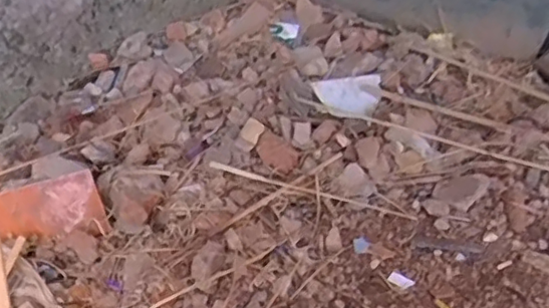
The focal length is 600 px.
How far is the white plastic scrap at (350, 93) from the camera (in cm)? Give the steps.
Edge pixels: (312, 90), (380, 82)
Physical size ≈ 15.5 cm
Size in pixels = √((380 − 312)² + (90 − 82)²) = 68 px
Depth = focal length × physical size ÷ size in pixels = 600 × 15.5 ÷ 68 = 136.8 cm
